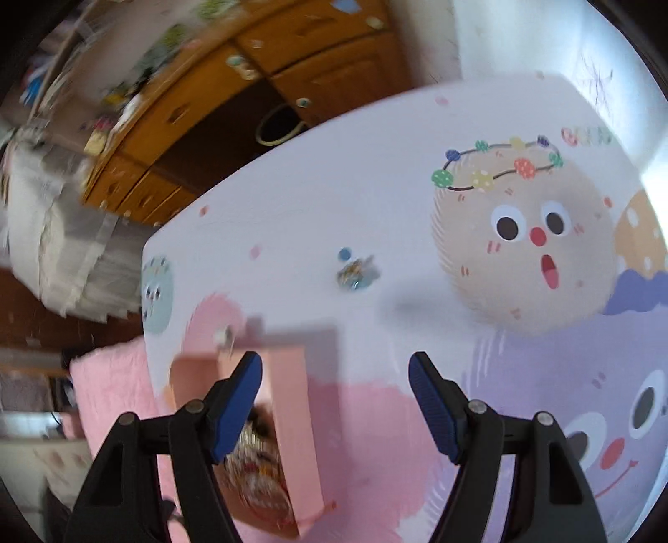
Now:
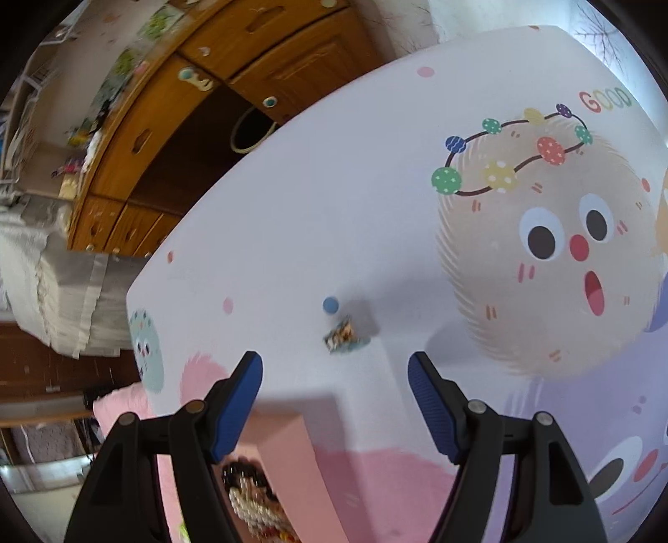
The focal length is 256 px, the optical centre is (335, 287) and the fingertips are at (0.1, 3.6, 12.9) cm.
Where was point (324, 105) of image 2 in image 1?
[358, 114]
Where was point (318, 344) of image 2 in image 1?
[329, 281]
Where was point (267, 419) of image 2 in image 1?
[272, 350]
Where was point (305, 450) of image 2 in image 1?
[300, 382]
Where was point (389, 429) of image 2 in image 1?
[378, 363]
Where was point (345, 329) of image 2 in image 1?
[355, 268]
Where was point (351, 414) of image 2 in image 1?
[347, 347]
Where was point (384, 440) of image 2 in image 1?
[372, 373]
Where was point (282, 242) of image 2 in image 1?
[312, 206]
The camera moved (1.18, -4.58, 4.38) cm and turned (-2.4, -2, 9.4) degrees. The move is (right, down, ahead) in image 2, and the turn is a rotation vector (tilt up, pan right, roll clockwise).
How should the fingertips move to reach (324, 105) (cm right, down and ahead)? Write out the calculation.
Same point in image 1: (358, 114)
Lens distortion: too large to triangulate
Depth by eye ≈ 15.8 cm
Right of the camera ≈ -0.8 cm
Down from the camera ≈ -13.8 cm
From the fingertips = (right, down, depth) − fingertips = (-0.8, -13.8, 15.8) − (0.1, 3.6, 12.9) = (-0.9, -17.4, 2.9) cm
If I closed now, would that point be between the fingertips? no
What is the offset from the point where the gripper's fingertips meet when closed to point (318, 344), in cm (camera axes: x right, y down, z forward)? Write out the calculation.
Same point in image 1: (329, 281)
Lens distortion: small
Without the rotation = (329, 281) rotated by (2.4, 2, -9.4) degrees = (336, 271)
Shift in y = 271 − 344 = -73 px
Pixels from centre = 271 − 287 = -16 px
Depth = (focal length × move down − pixels from centre × move ahead) / shift = (256 × (-4.58) − (-16) × 4.38) / (-73) = (-1172.48 − (-70.08)) / (-73) = -1102.4 / (-73) = 15.1 cm
Right of the camera = (x − centre x) × depth / focal length = (318 − 335) × 15.1 / 256 = -1.0 cm
Down from the camera = (y − centre y) × depth / focal length = (344 − 287) × 15.1 / 256 = 3.4 cm
From the fingertips = (right, down, depth) − fingertips = (-1.0, 3.4, 15.1) − (0.1, 3.6, 12.9) = (-1.1, -0.2, 2.2) cm
If I closed now, would that point be between the fingertips? no
